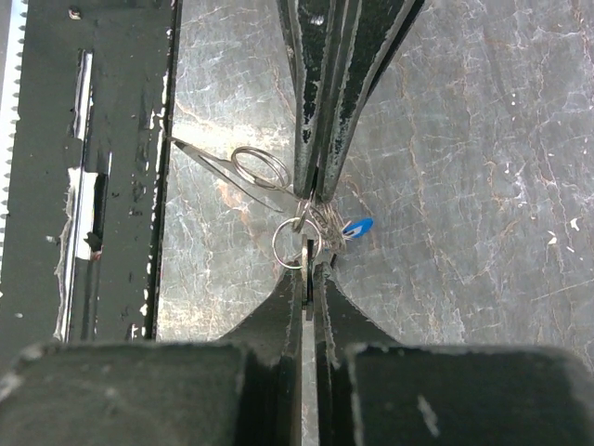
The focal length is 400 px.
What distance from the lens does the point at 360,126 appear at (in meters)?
0.337

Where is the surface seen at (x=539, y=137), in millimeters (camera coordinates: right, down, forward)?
(213, -75, 341)

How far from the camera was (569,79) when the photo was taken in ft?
1.132

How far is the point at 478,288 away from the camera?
1.093 feet

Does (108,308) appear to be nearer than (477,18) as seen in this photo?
Yes

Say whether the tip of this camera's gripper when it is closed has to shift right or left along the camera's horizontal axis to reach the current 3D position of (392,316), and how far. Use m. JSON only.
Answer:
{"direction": "right", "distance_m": 0.075}

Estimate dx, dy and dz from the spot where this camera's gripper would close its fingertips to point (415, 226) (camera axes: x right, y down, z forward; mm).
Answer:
(95, -14, 185)

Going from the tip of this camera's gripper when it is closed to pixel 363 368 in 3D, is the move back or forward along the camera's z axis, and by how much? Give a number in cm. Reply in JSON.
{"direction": "back", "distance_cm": 11.6}

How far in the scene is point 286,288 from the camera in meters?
0.114

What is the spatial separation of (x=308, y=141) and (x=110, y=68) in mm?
291

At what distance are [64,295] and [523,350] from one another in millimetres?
354

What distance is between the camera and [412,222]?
1.097 feet

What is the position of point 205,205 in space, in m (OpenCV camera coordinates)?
(-0.074, -0.014, 0.331)

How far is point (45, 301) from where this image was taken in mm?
320

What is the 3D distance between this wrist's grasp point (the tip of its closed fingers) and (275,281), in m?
0.183

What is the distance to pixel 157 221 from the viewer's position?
1.080 ft

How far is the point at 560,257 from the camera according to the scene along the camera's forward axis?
33.6cm

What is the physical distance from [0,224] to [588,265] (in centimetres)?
48.9

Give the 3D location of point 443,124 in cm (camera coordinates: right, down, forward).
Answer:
(12.6, -8.5, 33.9)

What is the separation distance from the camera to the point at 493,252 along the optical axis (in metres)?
0.335

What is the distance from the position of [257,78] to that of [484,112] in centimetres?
19.7

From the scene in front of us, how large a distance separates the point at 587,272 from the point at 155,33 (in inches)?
16.56

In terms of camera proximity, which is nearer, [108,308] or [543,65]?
[108,308]

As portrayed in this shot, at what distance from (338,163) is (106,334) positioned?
28.6cm
